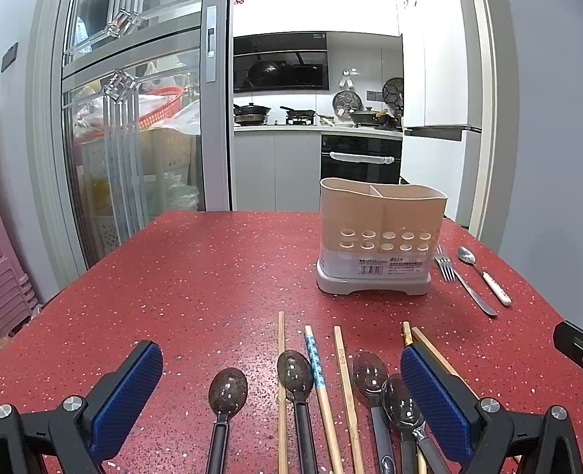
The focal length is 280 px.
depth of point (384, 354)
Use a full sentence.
Along the camera's viewing axis, point (384, 354) is 24.8 cm out.

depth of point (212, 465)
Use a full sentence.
Along the camera's viewing axis, point (212, 465) is 13.6 cm out.

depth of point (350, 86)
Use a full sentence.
Along the camera's viewing axis, point (350, 86) is 219.2 cm out.

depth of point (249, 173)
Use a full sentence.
Along the camera's viewing axis, point (249, 173) is 214.1 cm out.

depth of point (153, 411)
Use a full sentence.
Along the camera's viewing axis, point (153, 411) is 17.6 cm out.

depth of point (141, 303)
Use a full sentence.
Along the camera's viewing axis, point (141, 303) is 31.7 cm out.

